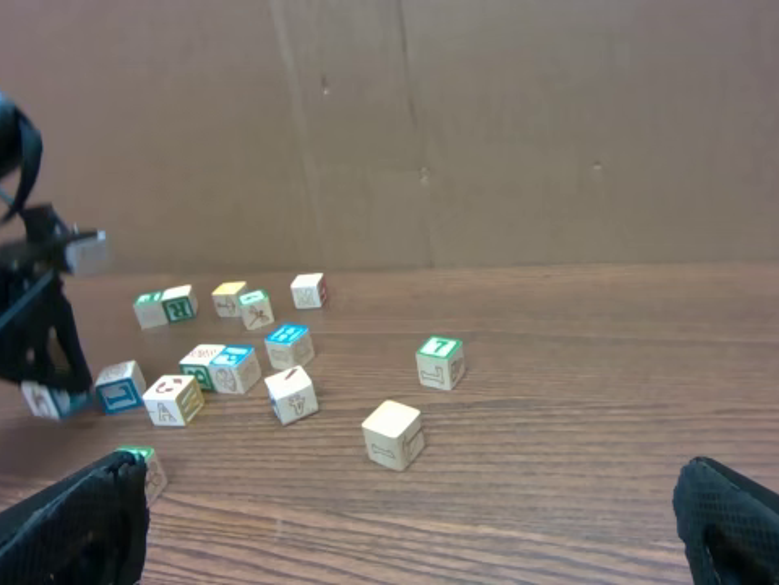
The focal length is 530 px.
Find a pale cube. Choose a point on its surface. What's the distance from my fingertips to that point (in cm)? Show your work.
Where the fingertips would meet: at (424, 484), depth ~ 9.5 cm
Pale cube: at (391, 428), depth ~ 34.5 cm
Forward = object depth - fingertip depth = 34.5 - 9.5 = 25.0 cm
Right of the fingertips ~ -2.2 cm
Down from the fingertips ~ 5.5 cm
Distance = sqrt(forward**2 + right**2 + down**2) = sqrt(25.0**2 + (-2.2)**2 + 5.5**2) = 25.7 cm
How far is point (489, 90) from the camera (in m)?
0.550
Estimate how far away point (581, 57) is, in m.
0.516
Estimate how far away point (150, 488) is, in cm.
35.3
